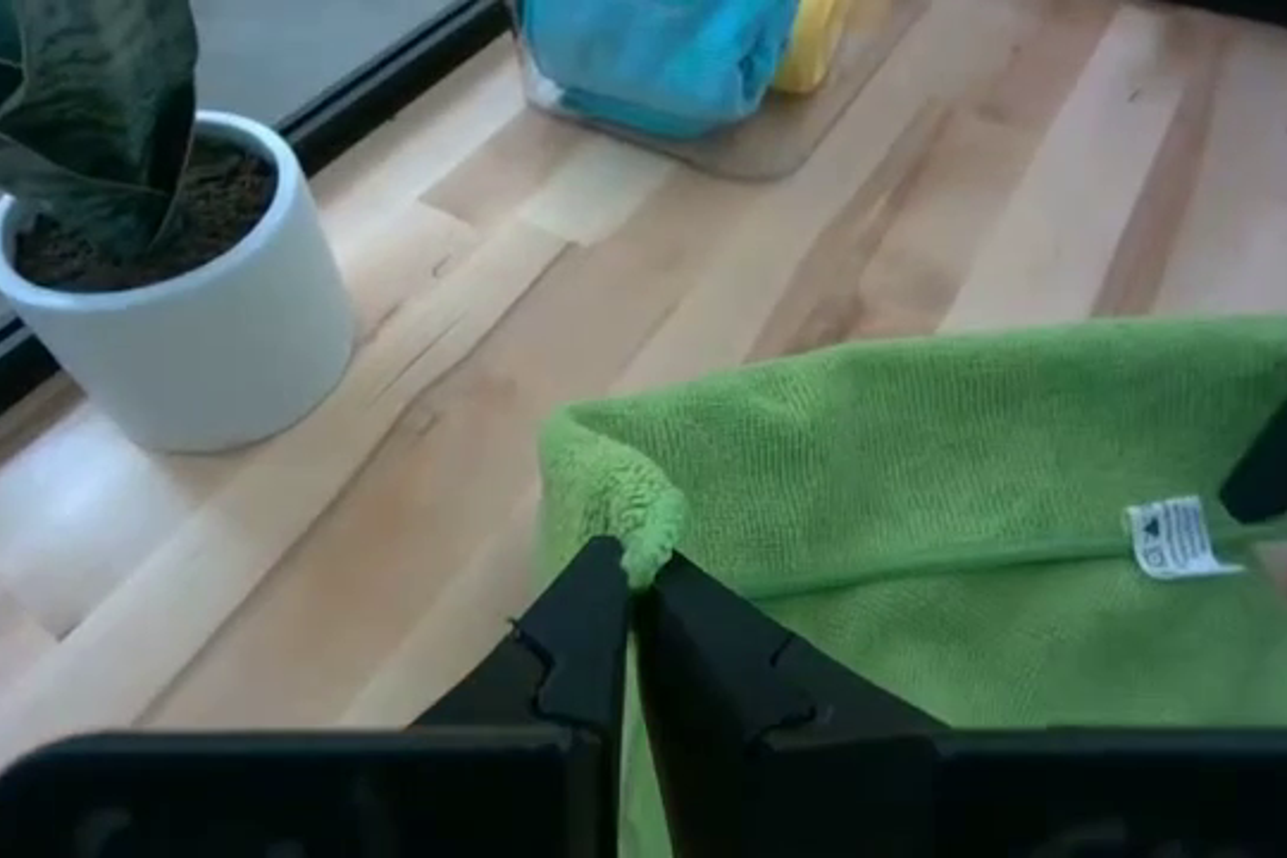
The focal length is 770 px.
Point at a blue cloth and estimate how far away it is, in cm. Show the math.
Position in the image: (663, 63)
Edge pixels: (539, 69), (775, 69)
Span in pixels = 775 - 539 = 236 px
Actual span ~ 10.6 cm
Depth = focal length * actual span / span in pixels = 770 * 10.6 / 236 = 34.6 cm
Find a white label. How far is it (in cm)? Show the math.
Position in the image: (1173, 544)
Edge pixels: (1178, 498), (1191, 575)
Span in pixels = sqrt((1191 - 1178)**2 + (575 - 498)**2) = 78 px
Actual span ~ 2.0 cm
Depth = focal length * actual span / span in pixels = 770 * 2.0 / 78 = 19.7 cm
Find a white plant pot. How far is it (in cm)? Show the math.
Position in the image: (203, 356)
Edge pixels: (52, 353), (323, 235)
Span in pixels = sqrt((323 - 52)**2 + (353 - 235)**2) = 296 px
Actual span ~ 9.0 cm
Depth = focal length * actual span / span in pixels = 770 * 9.0 / 296 = 23.4 cm
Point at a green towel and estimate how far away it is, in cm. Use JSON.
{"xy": [892, 480], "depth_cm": 21.0}
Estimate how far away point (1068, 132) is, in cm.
34.9
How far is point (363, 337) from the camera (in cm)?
30.0
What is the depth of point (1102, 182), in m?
0.329
